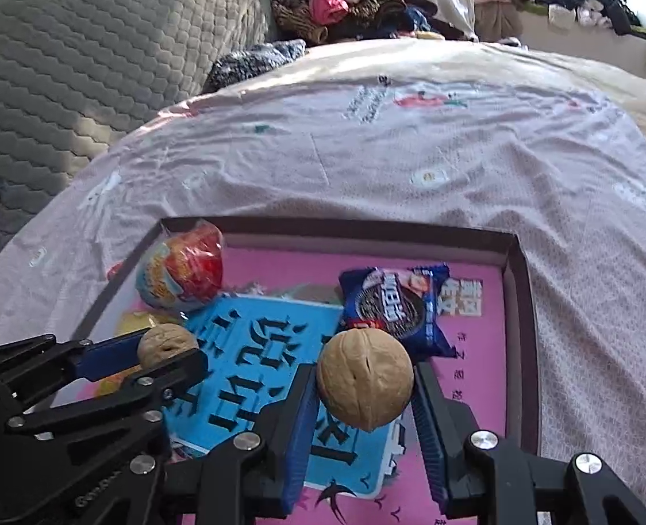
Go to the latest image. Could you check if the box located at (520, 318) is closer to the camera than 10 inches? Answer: yep
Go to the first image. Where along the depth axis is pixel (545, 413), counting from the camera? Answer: 5.8 inches
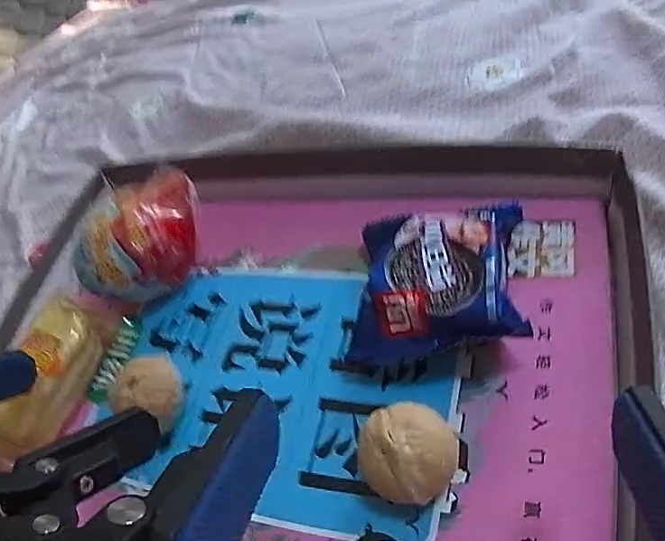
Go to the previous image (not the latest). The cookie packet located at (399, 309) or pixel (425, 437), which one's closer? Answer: pixel (425, 437)
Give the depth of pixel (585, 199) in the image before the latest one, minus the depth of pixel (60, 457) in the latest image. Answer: 4.7 inches
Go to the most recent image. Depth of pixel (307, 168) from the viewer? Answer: 11.2 inches
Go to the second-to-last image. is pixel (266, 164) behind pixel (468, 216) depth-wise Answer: yep
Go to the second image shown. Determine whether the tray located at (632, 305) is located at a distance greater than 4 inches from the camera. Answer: yep
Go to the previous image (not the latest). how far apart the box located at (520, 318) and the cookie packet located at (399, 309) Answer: 2.8 inches
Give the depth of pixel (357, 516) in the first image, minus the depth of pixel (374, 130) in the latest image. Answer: -6.6 inches
